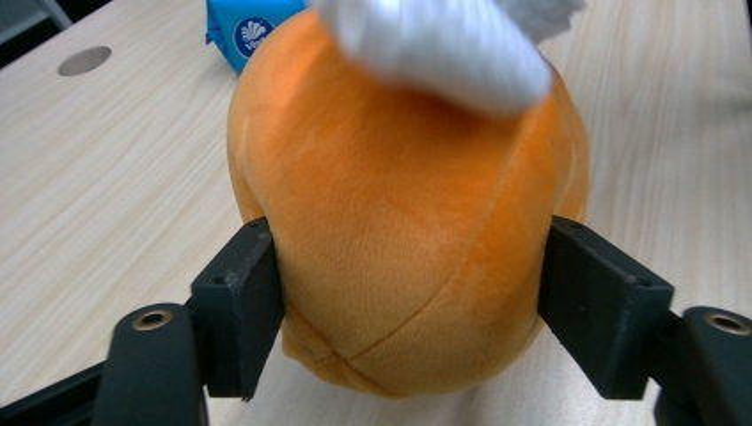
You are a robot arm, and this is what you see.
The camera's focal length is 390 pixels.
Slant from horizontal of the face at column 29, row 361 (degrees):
0
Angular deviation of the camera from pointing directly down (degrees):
38
